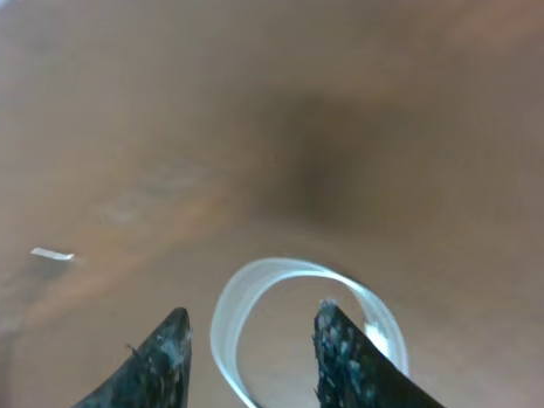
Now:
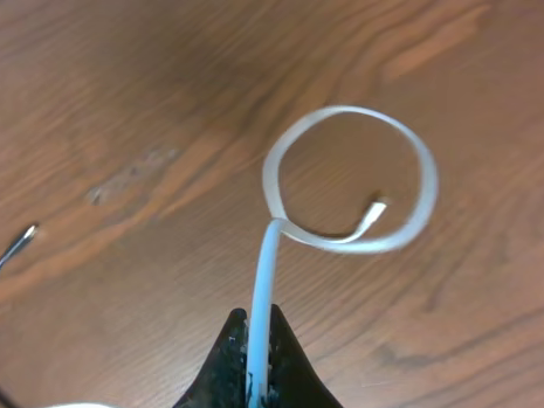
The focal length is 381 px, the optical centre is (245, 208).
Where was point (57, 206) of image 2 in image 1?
[74, 226]
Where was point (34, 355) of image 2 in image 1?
[36, 392]
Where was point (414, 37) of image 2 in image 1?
out of view
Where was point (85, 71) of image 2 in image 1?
[112, 86]
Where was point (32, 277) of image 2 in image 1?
[43, 303]
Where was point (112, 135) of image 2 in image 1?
[131, 148]
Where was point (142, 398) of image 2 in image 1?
out of view
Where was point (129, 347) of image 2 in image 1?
hidden
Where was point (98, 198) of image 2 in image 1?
[112, 216]
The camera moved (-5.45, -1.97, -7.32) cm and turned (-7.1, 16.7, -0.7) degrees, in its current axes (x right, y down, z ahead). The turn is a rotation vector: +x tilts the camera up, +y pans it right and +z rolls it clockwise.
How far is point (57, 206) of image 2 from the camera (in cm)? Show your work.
Same point in image 1: (74, 226)
Lens distortion: small
Without the rotation = (74, 226) rotated by (7.1, -16.7, 0.7) degrees = (-85, 174)
Parallax in x = -85 − 57 = -142 px
Pixels from centre = -85 − 245 = -330 px
Depth = (focal length × move right − pixels from centre × move ahead) / parallax = (381 × (-5.45) − (-330) × (-7.32)) / (-142) = (-2076.45 − 2415.6) / (-142) = -4492.05 / (-142) = 31.6 cm
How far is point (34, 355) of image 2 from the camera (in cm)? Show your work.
Same point in image 1: (36, 392)
Lens distortion: small
Without the rotation = (36, 392) rotated by (7.1, -16.7, 0.7) degrees = (-125, 369)
Parallax in x = -125 − 34 = -159 px
Pixels from centre = -125 − 245 = -370 px
Depth = (focal length × move right − pixels from centre × move ahead) / parallax = (381 × (-5.45) − (-370) × (-7.32)) / (-159) = (-2076.45 − 2708.4) / (-159) = -4784.85 / (-159) = 30.1 cm
